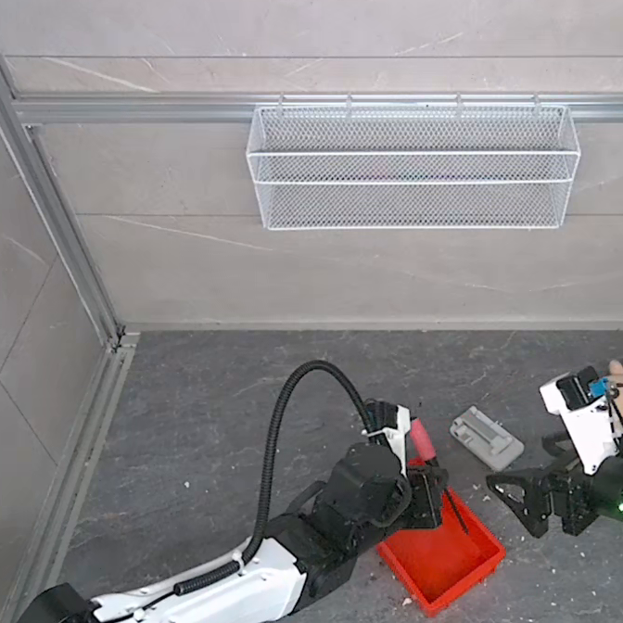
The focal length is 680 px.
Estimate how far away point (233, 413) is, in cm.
111.5
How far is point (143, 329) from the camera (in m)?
1.247
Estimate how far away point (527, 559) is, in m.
0.950
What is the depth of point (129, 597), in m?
0.489
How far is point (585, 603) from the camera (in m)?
0.908
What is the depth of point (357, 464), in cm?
64.8
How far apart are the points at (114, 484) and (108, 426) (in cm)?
11.7
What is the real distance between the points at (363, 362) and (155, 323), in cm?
40.8
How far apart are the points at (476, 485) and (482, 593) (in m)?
0.170
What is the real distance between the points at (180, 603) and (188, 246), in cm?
77.3
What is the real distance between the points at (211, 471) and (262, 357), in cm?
24.3
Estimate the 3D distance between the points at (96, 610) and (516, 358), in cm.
86.1
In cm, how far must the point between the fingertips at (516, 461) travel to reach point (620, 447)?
10.8
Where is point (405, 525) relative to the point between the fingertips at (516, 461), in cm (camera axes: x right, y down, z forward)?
-11.8, 7.6, 3.8
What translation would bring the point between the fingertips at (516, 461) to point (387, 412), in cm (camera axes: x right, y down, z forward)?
-13.8, -5.0, 3.8
